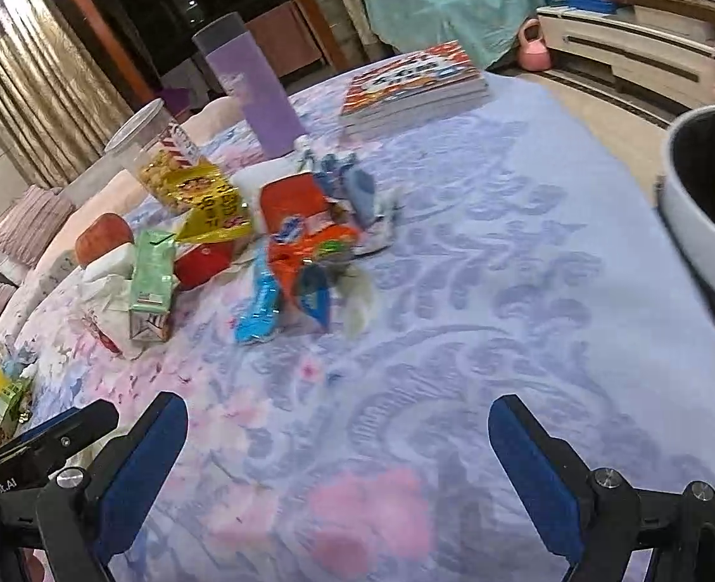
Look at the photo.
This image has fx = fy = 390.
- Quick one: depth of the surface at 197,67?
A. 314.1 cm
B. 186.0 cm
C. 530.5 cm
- A
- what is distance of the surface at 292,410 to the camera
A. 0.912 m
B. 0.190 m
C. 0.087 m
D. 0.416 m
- B
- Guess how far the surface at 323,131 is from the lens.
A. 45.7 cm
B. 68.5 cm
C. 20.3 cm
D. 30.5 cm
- A
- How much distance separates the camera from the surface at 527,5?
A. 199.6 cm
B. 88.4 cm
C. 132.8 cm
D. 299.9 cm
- C
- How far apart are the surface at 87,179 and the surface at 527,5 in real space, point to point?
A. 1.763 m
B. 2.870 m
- B
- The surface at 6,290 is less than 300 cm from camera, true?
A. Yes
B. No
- A
